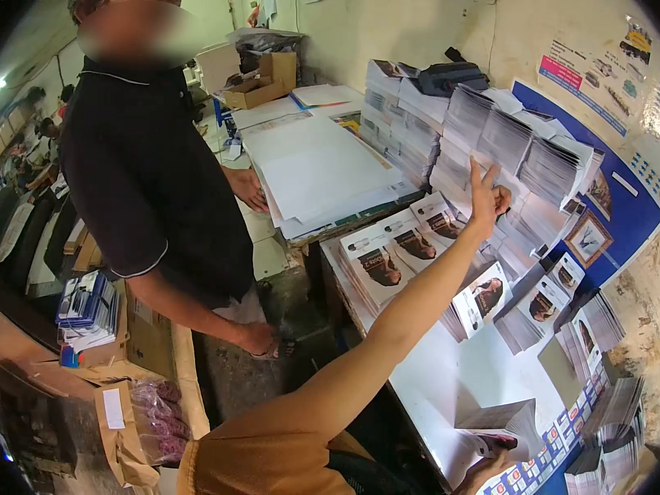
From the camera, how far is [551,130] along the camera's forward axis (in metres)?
0.358

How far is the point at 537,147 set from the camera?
313 millimetres

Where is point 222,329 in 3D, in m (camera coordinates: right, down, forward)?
(-0.216, 0.164, 0.458)

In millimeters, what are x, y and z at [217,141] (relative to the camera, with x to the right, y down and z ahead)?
(-1385, -1294, 2686)

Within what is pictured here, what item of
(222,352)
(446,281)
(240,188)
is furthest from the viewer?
(222,352)

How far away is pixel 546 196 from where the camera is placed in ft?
1.094

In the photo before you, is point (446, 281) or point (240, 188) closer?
point (446, 281)

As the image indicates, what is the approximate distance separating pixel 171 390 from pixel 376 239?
115.4 centimetres

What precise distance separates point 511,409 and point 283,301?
4.171 feet

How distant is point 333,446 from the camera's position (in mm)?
434

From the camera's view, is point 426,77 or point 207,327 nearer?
point 207,327

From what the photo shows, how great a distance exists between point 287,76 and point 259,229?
0.953m

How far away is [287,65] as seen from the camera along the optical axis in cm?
116.6

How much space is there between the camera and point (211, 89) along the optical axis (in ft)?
4.953

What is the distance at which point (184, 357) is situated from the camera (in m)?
1.050

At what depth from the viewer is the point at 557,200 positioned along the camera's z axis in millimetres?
313

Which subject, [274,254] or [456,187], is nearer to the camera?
[456,187]

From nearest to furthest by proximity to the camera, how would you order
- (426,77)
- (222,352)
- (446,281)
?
(446,281), (426,77), (222,352)

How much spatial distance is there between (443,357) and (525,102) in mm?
723

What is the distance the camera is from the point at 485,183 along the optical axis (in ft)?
1.307

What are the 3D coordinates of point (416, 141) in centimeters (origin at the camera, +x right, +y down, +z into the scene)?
(23.7, -29.4, 62.6)

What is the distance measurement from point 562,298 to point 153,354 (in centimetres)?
151.3

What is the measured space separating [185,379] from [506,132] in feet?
4.928
